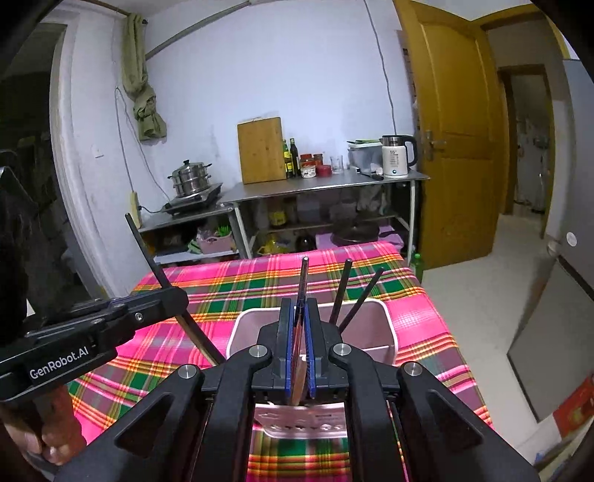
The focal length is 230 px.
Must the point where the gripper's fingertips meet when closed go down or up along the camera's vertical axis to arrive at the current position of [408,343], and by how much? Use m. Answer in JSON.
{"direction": "down", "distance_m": 0.109}

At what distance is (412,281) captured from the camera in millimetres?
429

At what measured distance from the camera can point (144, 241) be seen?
1322 mm

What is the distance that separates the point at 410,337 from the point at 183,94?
6.275 ft

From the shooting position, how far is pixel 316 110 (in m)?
1.361

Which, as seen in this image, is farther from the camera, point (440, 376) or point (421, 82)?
point (421, 82)

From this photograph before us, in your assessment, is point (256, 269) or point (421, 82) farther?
point (421, 82)

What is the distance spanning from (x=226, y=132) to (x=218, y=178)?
35.4cm

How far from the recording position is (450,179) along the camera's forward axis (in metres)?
1.186

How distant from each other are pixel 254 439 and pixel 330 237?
4.482 feet

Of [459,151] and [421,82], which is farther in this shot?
[459,151]

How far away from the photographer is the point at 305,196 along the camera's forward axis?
1529mm

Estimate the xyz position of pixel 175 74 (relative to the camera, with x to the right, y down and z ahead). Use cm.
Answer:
(-91.9, -133.5, 117.0)

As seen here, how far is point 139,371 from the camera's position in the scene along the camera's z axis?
30.6 cm

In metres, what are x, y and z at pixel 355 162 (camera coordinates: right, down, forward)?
(0.396, -0.573, 1.401)

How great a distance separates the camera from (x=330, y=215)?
1.568 metres

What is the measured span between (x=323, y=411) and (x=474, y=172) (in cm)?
171.1

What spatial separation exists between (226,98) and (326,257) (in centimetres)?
144.0

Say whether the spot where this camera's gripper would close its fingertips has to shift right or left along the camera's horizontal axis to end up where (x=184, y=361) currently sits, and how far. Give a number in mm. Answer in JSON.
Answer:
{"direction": "left", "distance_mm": 196}

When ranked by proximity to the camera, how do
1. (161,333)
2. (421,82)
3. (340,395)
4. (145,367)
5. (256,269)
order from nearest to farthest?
(340,395) < (145,367) < (161,333) < (256,269) < (421,82)

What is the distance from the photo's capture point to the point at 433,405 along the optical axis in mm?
50

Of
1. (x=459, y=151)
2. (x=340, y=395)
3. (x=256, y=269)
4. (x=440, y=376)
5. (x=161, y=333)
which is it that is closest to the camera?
(x=340, y=395)

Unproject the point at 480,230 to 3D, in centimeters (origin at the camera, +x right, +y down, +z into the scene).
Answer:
(146.8, -14.6, 137.0)

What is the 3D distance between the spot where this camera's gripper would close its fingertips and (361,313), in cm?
12.0

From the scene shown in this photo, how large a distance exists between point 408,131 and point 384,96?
1.032 ft

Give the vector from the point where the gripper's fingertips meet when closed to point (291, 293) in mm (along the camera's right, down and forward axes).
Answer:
(-10, 54, 338)

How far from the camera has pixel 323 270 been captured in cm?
52.8
